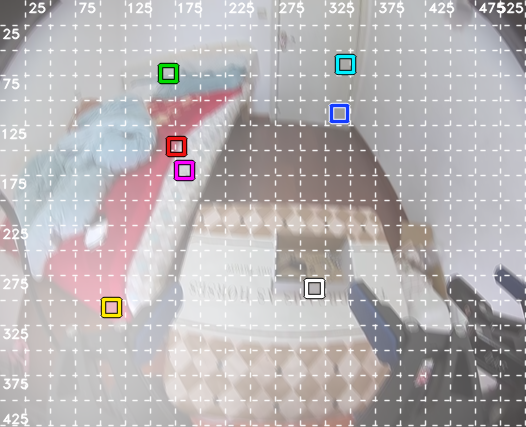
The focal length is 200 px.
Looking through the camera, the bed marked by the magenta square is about 71 cm away.
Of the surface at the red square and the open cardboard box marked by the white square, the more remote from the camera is the surface at the red square.
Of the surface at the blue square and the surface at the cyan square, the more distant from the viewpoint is the surface at the blue square.
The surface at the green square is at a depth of 152 cm.
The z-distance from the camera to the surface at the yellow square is 41 cm.
